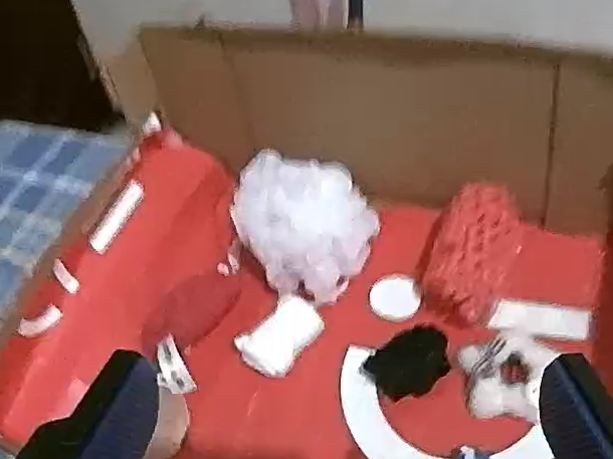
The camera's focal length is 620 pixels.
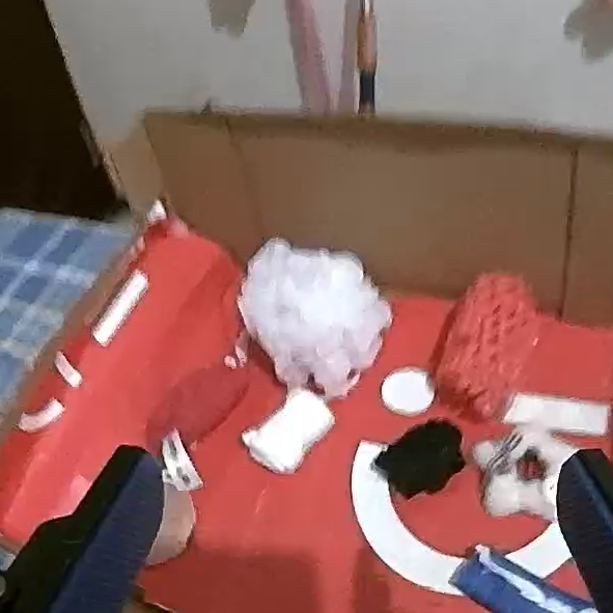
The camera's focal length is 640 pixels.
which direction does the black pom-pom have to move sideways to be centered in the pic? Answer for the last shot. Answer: left
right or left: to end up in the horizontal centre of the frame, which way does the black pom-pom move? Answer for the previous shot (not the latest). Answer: left
